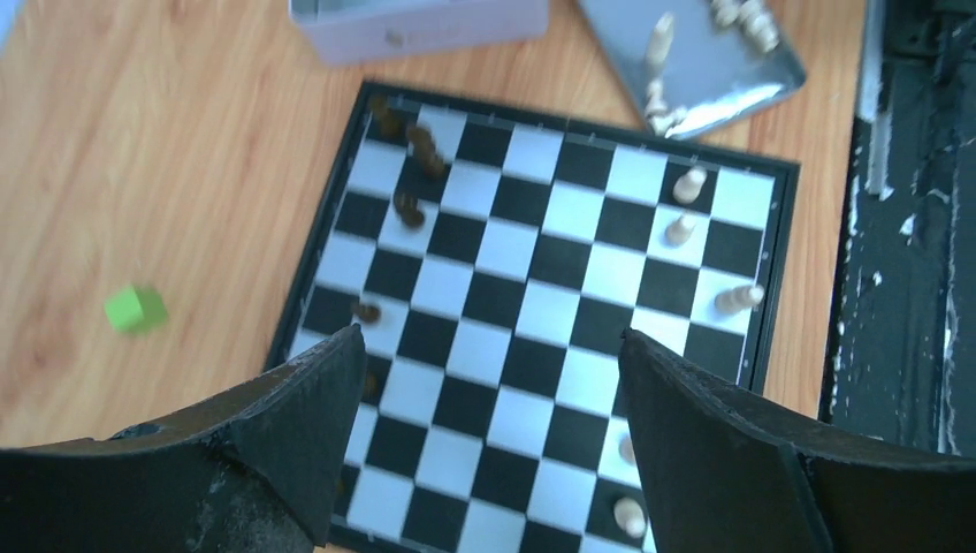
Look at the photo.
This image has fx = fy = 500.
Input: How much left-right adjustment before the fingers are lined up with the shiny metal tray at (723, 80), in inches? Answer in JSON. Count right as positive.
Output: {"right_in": 6.7}
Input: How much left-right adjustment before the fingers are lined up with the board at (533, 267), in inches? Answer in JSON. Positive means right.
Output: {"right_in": 1.0}
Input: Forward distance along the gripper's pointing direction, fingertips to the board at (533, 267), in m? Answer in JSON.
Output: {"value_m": 0.135}
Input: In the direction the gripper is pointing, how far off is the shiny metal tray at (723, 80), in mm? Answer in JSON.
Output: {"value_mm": 268}
